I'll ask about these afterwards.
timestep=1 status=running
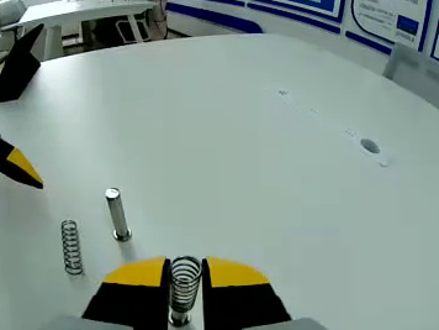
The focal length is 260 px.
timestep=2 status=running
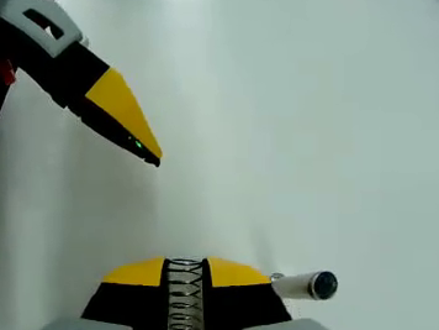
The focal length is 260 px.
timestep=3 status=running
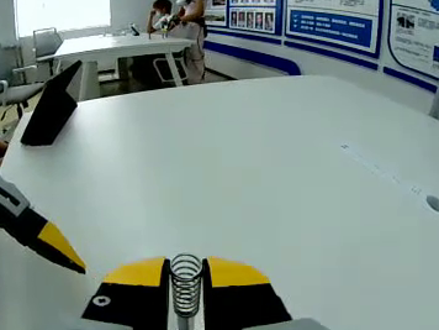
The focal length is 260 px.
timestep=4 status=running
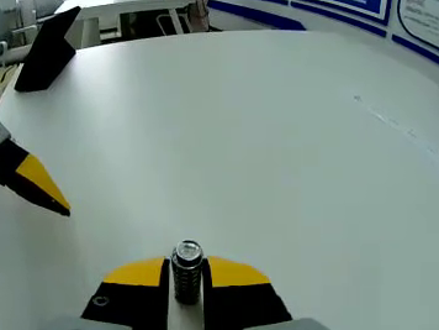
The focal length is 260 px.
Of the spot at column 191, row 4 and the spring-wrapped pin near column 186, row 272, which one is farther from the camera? the spot at column 191, row 4
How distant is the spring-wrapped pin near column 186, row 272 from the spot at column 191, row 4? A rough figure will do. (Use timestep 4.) 98 inches
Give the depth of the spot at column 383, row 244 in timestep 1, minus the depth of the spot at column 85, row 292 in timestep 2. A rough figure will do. 5 inches
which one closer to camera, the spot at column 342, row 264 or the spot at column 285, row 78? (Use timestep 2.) the spot at column 342, row 264
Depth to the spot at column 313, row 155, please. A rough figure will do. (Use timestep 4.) 11 inches
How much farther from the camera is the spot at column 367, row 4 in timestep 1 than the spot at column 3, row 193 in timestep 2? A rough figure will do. 56 inches
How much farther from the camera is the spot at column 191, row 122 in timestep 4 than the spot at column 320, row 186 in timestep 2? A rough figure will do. 5 inches
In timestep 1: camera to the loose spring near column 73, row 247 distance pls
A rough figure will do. 8 inches
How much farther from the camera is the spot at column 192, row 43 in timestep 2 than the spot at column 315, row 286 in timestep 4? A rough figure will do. 2 inches
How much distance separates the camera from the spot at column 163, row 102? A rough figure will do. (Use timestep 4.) 13 inches
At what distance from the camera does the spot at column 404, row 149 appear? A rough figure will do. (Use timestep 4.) 12 inches
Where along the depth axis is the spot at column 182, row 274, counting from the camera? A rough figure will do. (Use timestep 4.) 5 inches
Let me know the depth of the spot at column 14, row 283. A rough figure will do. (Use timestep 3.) 7 inches
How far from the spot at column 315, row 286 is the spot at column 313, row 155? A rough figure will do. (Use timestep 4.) 6 inches
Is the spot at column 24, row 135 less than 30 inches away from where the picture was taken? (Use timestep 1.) yes
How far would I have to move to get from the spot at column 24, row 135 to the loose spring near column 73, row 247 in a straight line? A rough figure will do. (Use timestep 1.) 9 inches
